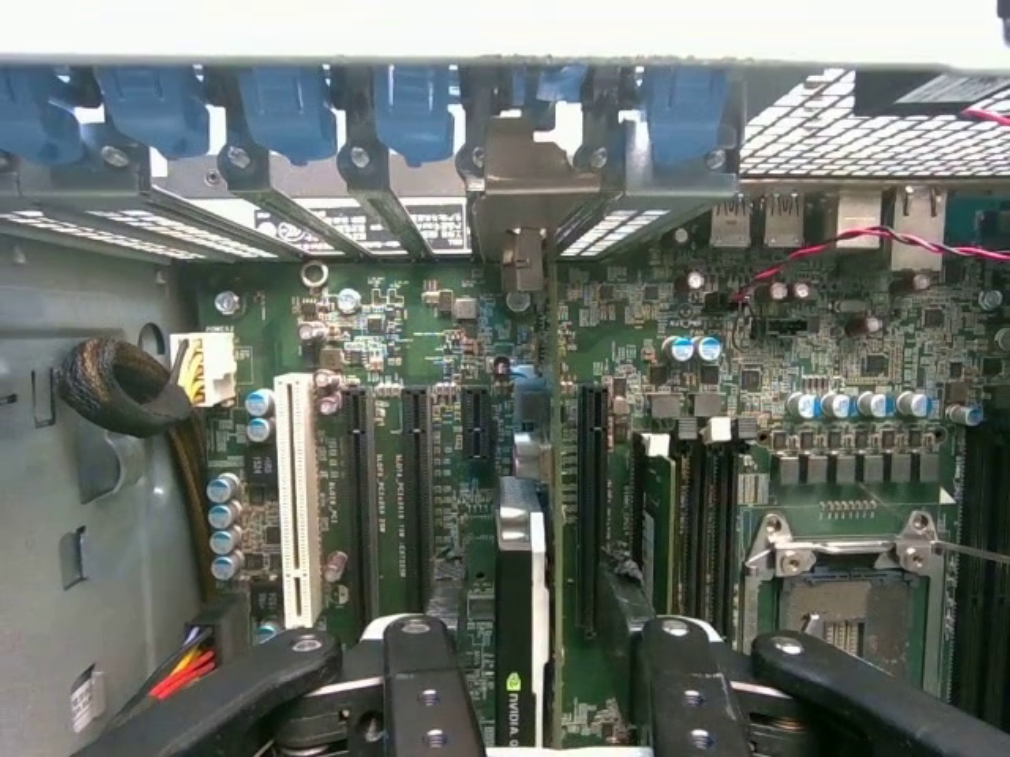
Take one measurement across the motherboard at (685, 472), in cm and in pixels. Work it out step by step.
Physical size ≈ 27.1 cm
Opposite edges: (217, 528), (963, 439)
Size in pixels = √((963 − 217)² + (528 − 439)²) = 751 px
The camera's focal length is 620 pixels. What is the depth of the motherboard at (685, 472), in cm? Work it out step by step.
Depth = focal length × physical size ÷ size in pixels = 620 × 27.1 ÷ 751 = 22.4 cm
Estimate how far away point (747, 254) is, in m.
0.22
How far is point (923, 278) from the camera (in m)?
0.21
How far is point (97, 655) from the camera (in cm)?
16.8
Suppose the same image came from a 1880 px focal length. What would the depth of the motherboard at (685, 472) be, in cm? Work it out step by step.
Depth = focal length × physical size ÷ size in pixels = 1880 × 27.1 ÷ 751 = 67.8 cm
